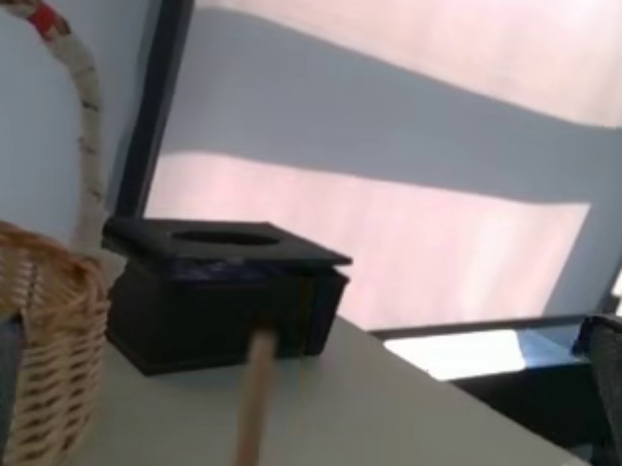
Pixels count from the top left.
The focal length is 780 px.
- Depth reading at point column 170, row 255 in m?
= 0.577
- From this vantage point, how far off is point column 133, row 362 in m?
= 0.584
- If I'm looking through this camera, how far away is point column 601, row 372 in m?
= 0.102
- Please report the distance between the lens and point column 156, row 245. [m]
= 0.588
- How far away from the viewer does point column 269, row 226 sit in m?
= 0.759
